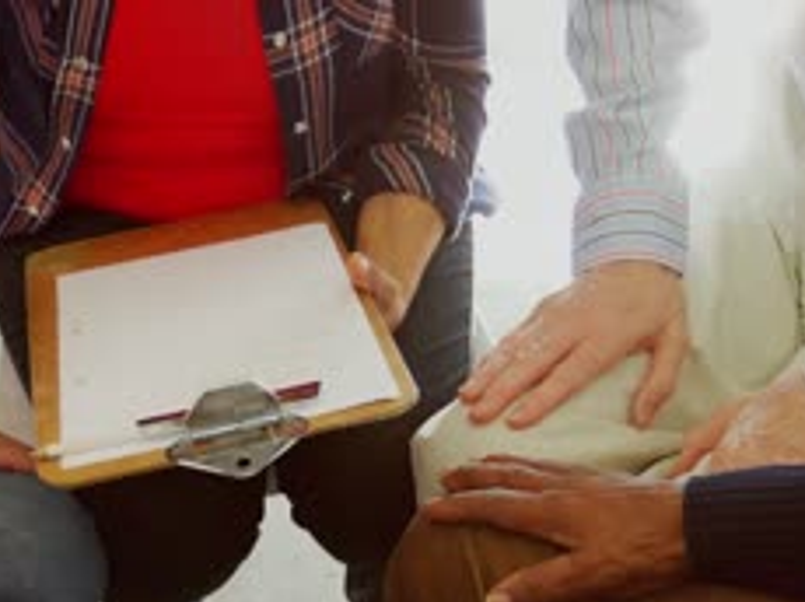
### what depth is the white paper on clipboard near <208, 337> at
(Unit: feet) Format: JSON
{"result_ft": 4.2}

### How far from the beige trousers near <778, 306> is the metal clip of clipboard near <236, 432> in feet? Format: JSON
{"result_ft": 1.3}

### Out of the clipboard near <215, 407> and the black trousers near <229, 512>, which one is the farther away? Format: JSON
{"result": "black trousers"}

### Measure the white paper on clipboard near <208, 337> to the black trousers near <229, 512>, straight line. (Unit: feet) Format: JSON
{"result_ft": 0.6}

